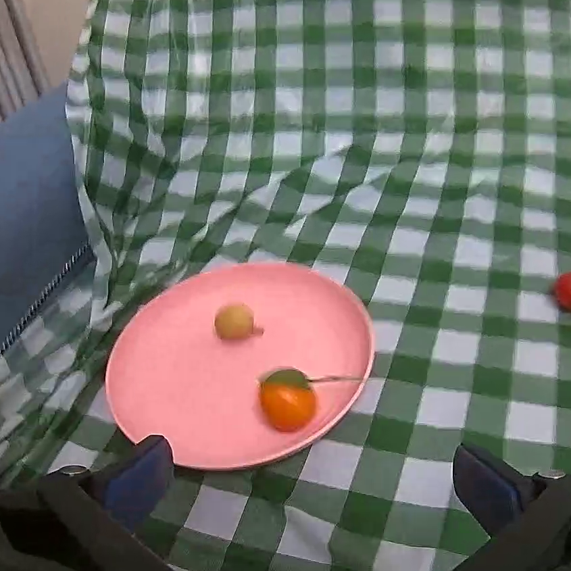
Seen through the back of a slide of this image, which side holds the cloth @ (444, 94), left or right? left
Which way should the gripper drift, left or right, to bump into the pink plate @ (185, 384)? left
